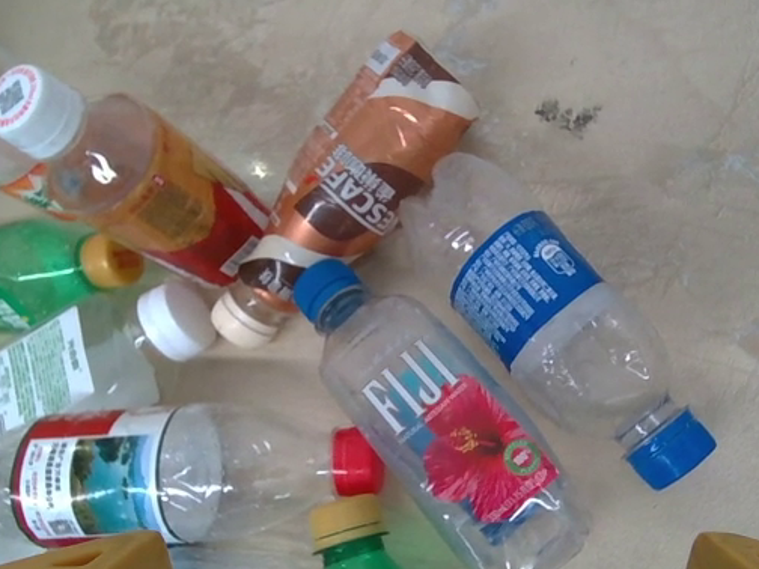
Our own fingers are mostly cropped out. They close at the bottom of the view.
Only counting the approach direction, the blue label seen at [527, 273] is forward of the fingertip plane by 14.5 centimetres.
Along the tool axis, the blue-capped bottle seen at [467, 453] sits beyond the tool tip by 10.5 centimetres.
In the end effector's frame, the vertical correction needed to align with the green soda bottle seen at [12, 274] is 3.4 centimetres down.
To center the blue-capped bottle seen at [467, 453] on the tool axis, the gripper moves 1.4 centimetres right and 5.9 centimetres down.
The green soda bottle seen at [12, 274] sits 31.5 centimetres from the gripper's fingertips.
